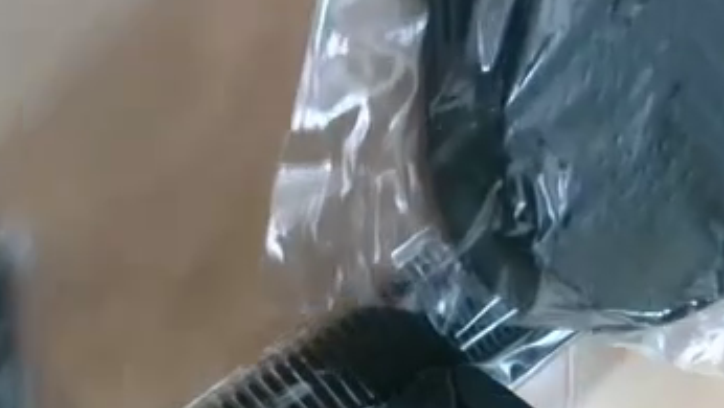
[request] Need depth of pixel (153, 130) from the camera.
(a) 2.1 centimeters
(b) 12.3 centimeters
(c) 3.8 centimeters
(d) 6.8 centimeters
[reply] d
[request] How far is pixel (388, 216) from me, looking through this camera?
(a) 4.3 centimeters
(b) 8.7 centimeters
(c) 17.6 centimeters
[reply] b
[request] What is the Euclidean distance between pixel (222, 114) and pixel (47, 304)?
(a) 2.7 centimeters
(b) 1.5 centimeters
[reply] a
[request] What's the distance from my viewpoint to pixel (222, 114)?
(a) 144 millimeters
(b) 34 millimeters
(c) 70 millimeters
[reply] c
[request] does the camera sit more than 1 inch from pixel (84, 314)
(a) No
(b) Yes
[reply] b
